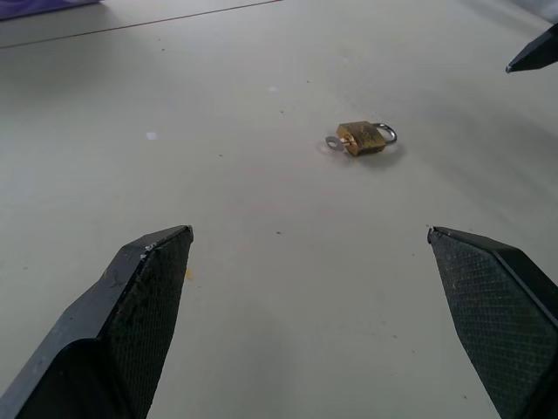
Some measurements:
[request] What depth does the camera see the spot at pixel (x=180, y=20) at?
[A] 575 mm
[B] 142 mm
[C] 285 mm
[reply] C
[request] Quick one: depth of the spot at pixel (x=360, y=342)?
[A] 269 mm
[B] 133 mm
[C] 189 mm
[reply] B
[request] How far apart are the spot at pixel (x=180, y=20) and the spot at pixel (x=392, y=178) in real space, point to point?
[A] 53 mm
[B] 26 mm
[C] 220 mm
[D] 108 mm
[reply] C
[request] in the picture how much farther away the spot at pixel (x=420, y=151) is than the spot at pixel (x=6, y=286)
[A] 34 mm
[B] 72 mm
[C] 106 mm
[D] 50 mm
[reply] C
